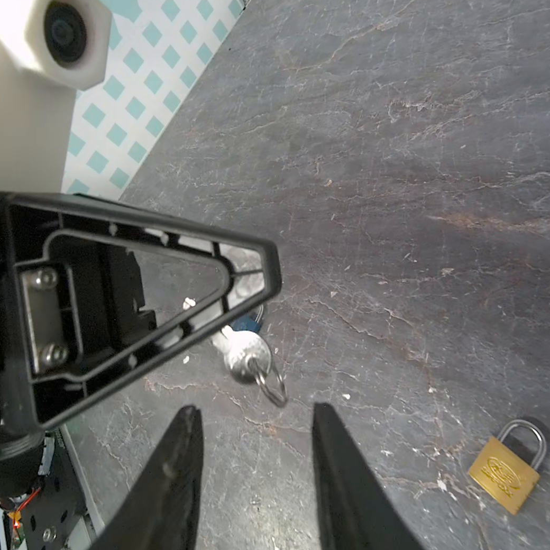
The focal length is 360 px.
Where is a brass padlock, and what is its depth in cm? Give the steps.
Location: (500, 471)
Edge pixels: (490, 494), (536, 426)
Span in pixels = √((536 − 490)² + (494 − 426)²) = 82 px
Real span ≈ 4.3 cm
Depth = focal length × real span / span in pixels = 360 × 4.3 / 82 = 18.9 cm
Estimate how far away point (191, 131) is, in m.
0.58
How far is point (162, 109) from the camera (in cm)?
71.7
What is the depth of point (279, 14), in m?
0.59
